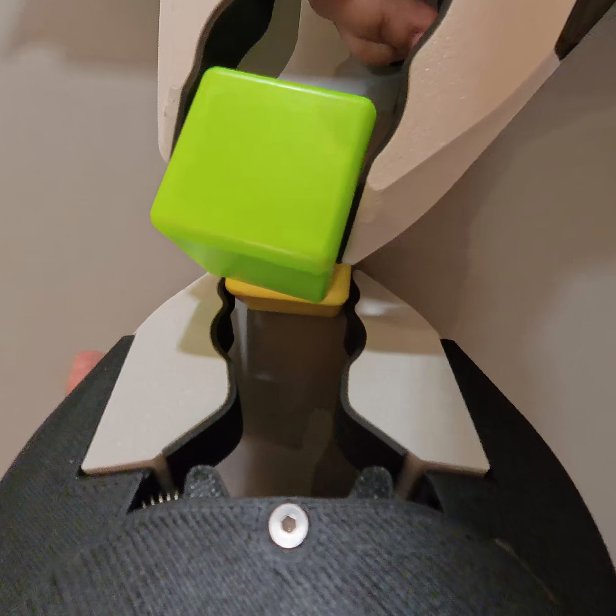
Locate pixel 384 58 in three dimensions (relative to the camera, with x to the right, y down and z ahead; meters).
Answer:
(0.032, -0.107, 0.141)

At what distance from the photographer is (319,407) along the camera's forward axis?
14.3 centimetres

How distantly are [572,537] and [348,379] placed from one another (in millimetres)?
45

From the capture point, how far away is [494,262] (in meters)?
0.15

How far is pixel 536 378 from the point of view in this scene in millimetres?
146

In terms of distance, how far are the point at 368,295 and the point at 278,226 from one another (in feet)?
0.17

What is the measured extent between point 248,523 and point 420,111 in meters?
0.08

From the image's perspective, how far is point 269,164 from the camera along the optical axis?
0.231 feet

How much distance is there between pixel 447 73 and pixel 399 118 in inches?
0.44

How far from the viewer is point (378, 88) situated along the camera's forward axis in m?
0.17

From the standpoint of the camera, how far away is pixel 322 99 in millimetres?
73

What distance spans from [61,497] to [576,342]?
183 millimetres

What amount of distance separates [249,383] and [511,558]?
109mm

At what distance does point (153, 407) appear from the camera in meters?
0.07

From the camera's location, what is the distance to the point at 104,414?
0.229 ft

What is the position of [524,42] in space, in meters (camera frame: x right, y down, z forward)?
(0.040, -0.050, 0.062)

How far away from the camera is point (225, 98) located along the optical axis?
0.238 ft

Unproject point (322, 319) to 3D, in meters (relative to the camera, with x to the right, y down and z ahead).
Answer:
(0.006, 0.005, 0.149)
